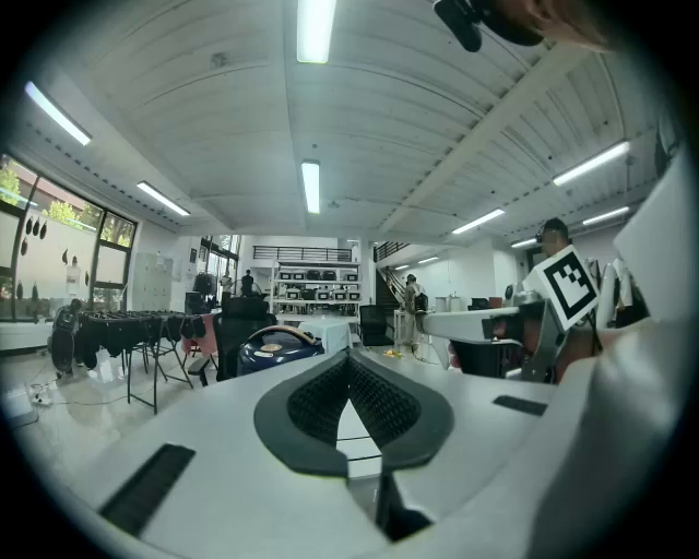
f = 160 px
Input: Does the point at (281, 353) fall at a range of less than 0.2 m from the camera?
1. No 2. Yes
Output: 1.
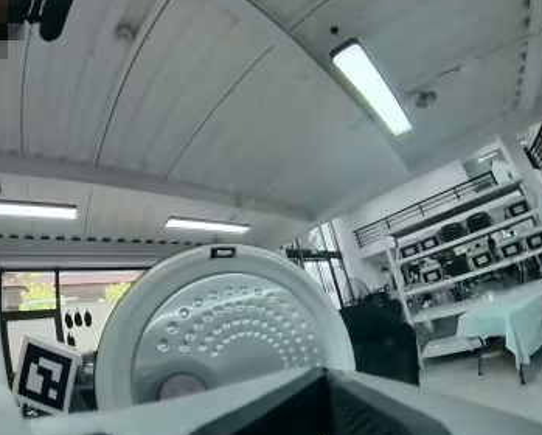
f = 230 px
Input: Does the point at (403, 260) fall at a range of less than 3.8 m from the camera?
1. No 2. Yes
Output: 2.
